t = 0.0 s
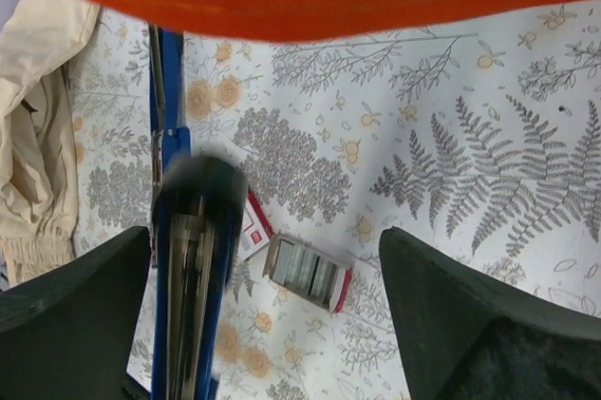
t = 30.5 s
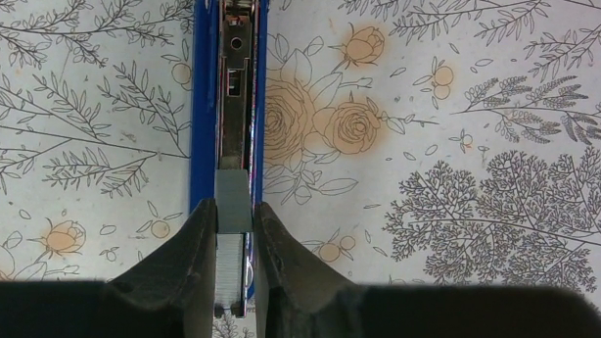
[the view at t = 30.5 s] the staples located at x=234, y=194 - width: 12 mm
